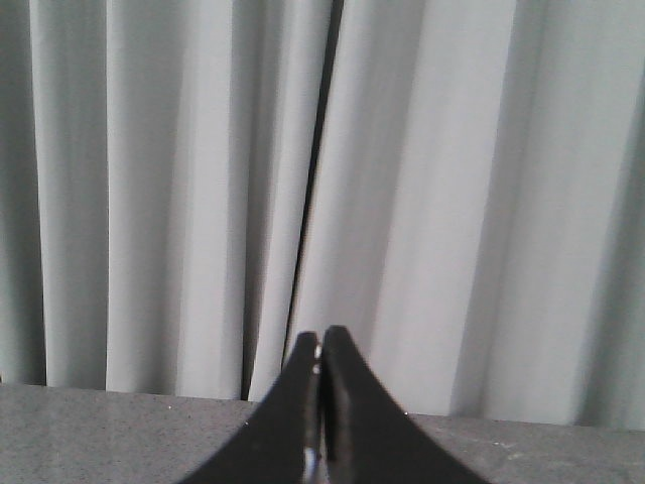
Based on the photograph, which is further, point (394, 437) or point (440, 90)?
point (440, 90)

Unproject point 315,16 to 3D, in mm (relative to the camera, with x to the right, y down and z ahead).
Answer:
(-4, -246, 575)

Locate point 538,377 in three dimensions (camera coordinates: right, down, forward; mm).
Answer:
(302, 203, 690)

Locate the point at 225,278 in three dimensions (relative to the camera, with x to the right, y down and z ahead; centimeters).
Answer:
(-12.2, 6.2, 64.0)

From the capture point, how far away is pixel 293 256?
0.643 m

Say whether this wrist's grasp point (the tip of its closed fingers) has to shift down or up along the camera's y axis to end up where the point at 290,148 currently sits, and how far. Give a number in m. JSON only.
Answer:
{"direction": "up", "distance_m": 0.132}

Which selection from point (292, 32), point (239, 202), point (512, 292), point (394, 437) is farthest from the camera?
point (512, 292)

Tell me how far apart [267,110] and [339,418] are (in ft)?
1.892

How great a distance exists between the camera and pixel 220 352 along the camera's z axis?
2.189 ft

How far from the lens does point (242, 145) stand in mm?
613

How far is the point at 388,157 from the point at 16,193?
49.0cm

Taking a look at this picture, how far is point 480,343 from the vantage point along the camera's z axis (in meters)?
0.681

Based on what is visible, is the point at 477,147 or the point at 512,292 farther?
the point at 512,292

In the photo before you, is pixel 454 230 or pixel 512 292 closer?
pixel 454 230

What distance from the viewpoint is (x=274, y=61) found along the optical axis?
60.8 cm

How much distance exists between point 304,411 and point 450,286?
596mm

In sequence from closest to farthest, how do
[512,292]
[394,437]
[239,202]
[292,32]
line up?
[394,437] < [292,32] < [239,202] < [512,292]

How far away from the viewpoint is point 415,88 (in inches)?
24.47

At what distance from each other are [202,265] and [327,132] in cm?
23.7

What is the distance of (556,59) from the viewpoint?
616 mm

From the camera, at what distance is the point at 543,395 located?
2.268ft

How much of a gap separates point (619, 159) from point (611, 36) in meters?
0.146

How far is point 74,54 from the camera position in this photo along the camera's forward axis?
2.038 ft

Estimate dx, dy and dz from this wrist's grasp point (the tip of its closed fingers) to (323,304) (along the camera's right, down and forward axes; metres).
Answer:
(0.002, 0.065, 0.540)

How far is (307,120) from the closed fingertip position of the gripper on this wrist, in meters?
0.514

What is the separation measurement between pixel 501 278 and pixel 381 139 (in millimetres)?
250

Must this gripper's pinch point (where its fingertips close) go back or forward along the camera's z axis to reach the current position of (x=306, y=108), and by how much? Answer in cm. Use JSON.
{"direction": "forward", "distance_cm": 48.2}
